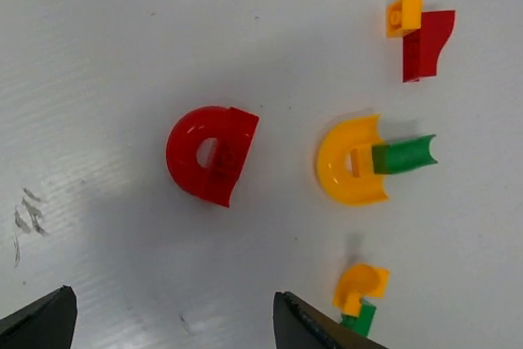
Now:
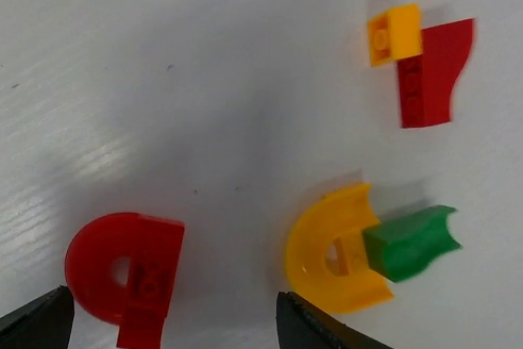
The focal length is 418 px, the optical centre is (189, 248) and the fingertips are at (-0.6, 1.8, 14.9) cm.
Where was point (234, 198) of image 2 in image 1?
[286, 113]
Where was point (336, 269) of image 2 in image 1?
[351, 172]
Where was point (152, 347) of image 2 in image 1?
[223, 201]
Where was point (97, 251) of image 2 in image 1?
[194, 131]
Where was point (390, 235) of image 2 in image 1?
[390, 151]
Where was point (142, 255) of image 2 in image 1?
[227, 134]
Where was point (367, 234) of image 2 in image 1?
[374, 149]
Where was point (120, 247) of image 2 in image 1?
[210, 131]
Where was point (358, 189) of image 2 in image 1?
[371, 117]
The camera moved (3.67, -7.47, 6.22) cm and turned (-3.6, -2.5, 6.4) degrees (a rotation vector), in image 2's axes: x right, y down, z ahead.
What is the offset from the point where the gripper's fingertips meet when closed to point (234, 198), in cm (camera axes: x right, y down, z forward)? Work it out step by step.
In image 1: (286, 113)
Lens distortion: small
Without the rotation = (286, 113) rotated by (3.6, 2.5, -6.4) degrees = (290, 70)
Parallax in y = 70 - 198 = -128 px
Pixels from centre = 70 - 248 = -178 px
Depth = (focal length * move down - pixels from centre * move ahead) / parallax = (418 * (-7.47) - (-178) * 6.22) / (-128) = (-3122.46 - (-1107.16)) / (-128) = -2015.3 / (-128) = 15.7 cm
Right of the camera = (x - centre x) * depth / focal length = (234 - 189) * 15.7 / 418 = 1.7 cm
Down from the camera = (y - centre y) * depth / focal length = (198 - 248) * 15.7 / 418 = -1.9 cm
From the fingertips = (right, down, depth) - fingertips = (1.7, -1.9, 15.7) - (-0.6, 1.8, 14.9) = (2.3, -3.7, 0.8) cm
Between the fingers? no
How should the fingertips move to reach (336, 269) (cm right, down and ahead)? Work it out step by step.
In image 1: (351, 172)
Lens distortion: small
Without the rotation = (351, 172) rotated by (3.6, 2.5, -6.4) degrees = (364, 124)
Parallax in y = 124 - 269 = -145 px
Pixels from centre = 124 - 248 = -124 px
Depth = (focal length * move down - pixels from centre * move ahead) / parallax = (418 * (-7.47) - (-124) * 6.22) / (-145) = (-3122.46 - (-771.28)) / (-145) = -2351.18 / (-145) = 16.2 cm
Right of the camera = (x - centre x) * depth / focal length = (336 - 189) * 16.2 / 418 = 5.7 cm
Down from the camera = (y - centre y) * depth / focal length = (269 - 248) * 16.2 / 418 = 0.8 cm
From the fingertips = (right, down, depth) - fingertips = (5.7, 0.8, 16.2) - (-0.6, 1.8, 14.9) = (6.3, -1.0, 1.3) cm
Between the fingers? no
